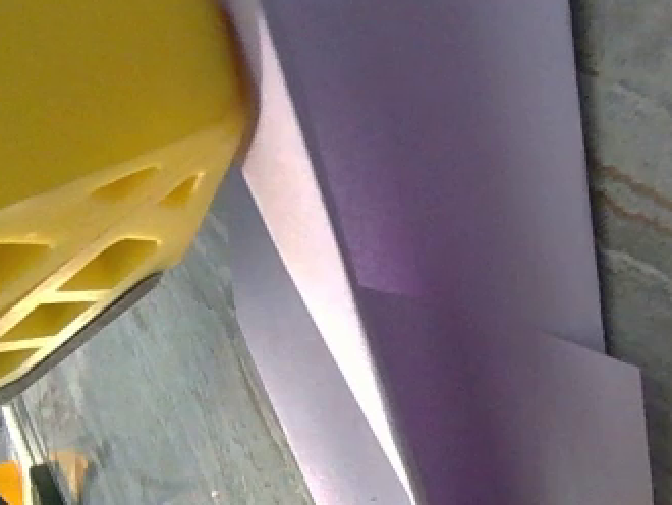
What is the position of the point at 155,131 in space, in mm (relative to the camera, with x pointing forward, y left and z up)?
(77, 16, 11)

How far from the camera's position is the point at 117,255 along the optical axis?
0.100m

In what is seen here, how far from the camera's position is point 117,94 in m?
0.076

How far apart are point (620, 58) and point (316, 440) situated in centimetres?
8.1

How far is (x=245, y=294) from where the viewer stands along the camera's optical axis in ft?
0.492

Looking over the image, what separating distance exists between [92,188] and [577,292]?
0.152 ft

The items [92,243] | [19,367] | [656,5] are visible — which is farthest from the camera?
[19,367]

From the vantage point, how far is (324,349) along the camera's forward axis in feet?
0.411

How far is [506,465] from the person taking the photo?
0.083 metres

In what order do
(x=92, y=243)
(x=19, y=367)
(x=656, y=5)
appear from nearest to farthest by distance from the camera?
(x=656, y=5), (x=92, y=243), (x=19, y=367)

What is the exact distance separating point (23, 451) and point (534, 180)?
60.2 cm

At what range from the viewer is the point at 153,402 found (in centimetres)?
24.2

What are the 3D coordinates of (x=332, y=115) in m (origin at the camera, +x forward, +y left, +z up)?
(0.087, 0.000, 0.015)

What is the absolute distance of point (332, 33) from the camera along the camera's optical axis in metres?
0.086

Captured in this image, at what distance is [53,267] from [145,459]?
0.619ft

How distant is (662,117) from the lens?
67mm

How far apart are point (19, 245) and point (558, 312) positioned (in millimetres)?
53

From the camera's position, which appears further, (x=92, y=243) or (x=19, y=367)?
(x=19, y=367)

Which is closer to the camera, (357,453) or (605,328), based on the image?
(605,328)

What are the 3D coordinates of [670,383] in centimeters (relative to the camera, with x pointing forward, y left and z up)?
(6.8, -3.0, -1.2)

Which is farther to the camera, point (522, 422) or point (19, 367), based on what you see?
point (19, 367)

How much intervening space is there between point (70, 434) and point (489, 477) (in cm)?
35.6

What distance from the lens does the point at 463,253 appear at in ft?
0.268
